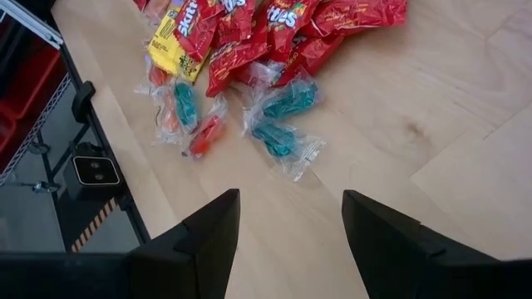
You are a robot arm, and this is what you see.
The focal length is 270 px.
A point further along the ray from the red packet at pixel (344, 17) past the teal sweet at pixel (187, 109) lies on which side of the teal sweet at pixel (187, 109), right or left?
1) left 2) right
Answer:
1
Calling sorted(objects, key=lambda o: o.y) on pixel coordinates with y pointing down, which is last, the teal sweet at pixel (187, 109) or the yellow packet at pixel (170, 58)?
1) the teal sweet 2) the yellow packet
Answer:
1
To list the teal sweet at pixel (187, 109) after the red packet at pixel (344, 17) when naming things across the image from one edge to the other, which edge, left or right, do you begin at?
1) left 2) right
Answer:
2
Is it false that the yellow packet at pixel (170, 58) is closer to the camera than the red packet at pixel (344, 17)?
1) no 2) yes
Answer:
2
Moving the yellow packet at pixel (170, 58) and the red packet at pixel (344, 17) only sideways so that one eclipses the other as seen from the camera, which does the eclipsing, the yellow packet at pixel (170, 58) or the red packet at pixel (344, 17)?
1) the yellow packet 2) the red packet
Answer:
2
